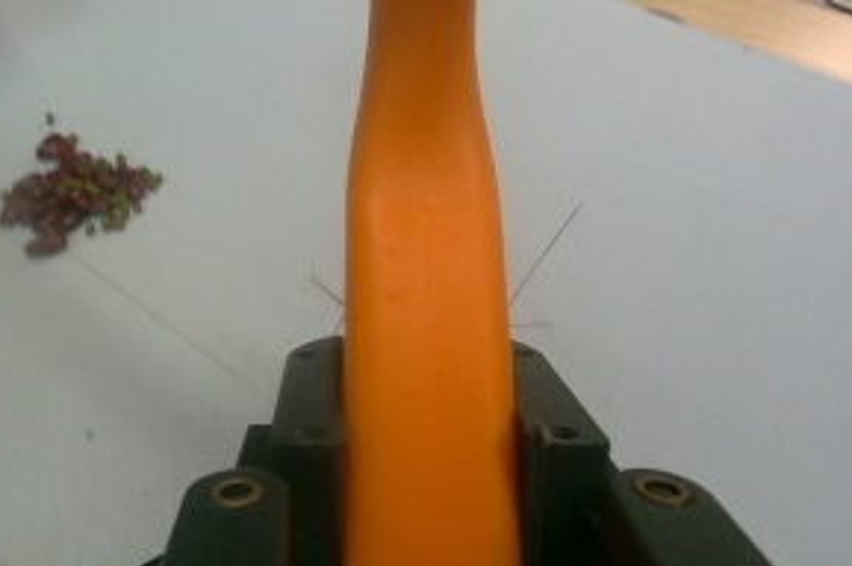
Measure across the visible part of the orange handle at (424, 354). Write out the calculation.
Real size ≈ 2.2 cm
Edges: (346, 356), (508, 352)
Apparent size = sqrt((508 - 346)^2 + (356 - 352)^2) = 162 px
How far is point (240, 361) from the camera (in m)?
0.232
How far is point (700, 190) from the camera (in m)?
0.274
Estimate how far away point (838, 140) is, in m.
0.288
